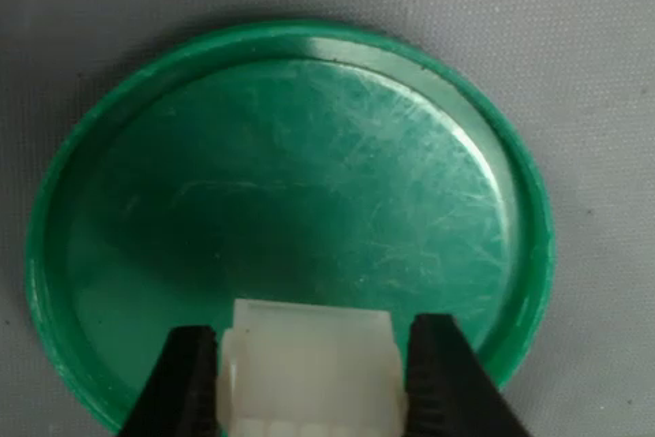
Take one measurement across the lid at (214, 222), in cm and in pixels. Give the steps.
Real span: about 8.6 cm
Opposite edges: (27, 243), (543, 187)
Apparent span = sqrt((543 - 27)^2 + (243 - 187)^2) = 519 px
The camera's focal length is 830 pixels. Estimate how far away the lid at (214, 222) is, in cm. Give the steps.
Distance from the camera = focal length * real span / apparent span = 830 * 8.6 / 519 = 13.8 cm
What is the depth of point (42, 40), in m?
0.129
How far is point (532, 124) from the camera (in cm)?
13.6
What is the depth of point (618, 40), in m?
0.130
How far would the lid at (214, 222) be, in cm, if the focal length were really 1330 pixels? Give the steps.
Distance from the camera = focal length * real span / apparent span = 1330 * 8.6 / 519 = 22.0 cm
